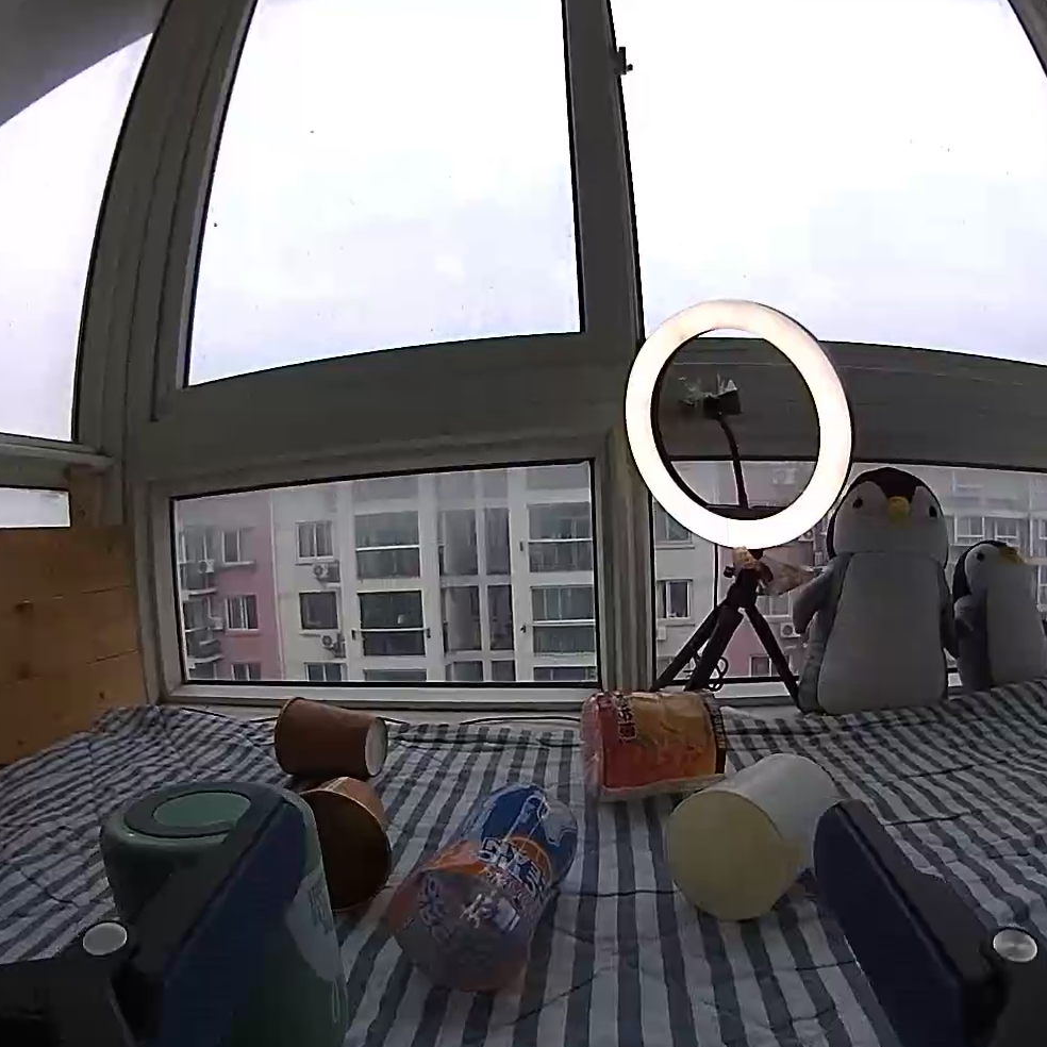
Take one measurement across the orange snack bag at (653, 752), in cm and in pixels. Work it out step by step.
True span ≈ 7.6 cm
Edge pixels: (653, 693), (653, 793)
Span in pixels = 793 - 693 = 100 px
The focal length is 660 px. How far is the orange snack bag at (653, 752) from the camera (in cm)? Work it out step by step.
Depth = focal length × true span / span in pixels = 660 × 7.6 / 100 = 50.2 cm
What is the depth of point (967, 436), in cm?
71.8
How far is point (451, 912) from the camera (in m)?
0.267
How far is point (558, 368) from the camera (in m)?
0.761
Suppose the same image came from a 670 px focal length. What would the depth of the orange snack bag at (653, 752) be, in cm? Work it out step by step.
Depth = focal length × true span / span in pixels = 670 × 7.6 / 100 = 50.9 cm
